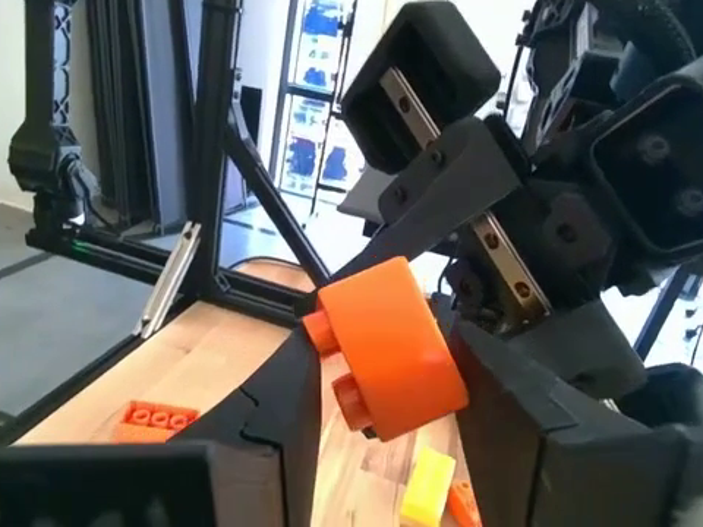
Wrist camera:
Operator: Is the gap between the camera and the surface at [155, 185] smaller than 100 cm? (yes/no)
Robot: no
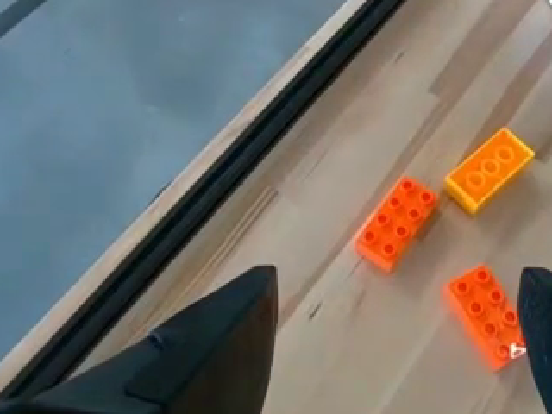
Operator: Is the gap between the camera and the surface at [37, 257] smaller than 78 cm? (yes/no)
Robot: no
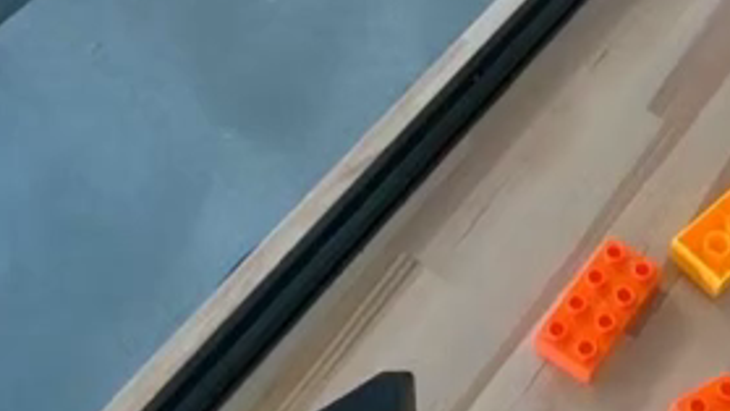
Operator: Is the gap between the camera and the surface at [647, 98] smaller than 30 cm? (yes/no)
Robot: no
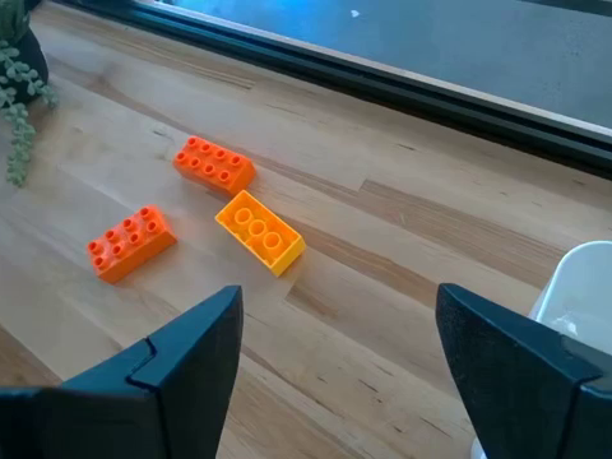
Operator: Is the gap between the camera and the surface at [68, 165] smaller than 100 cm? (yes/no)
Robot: yes
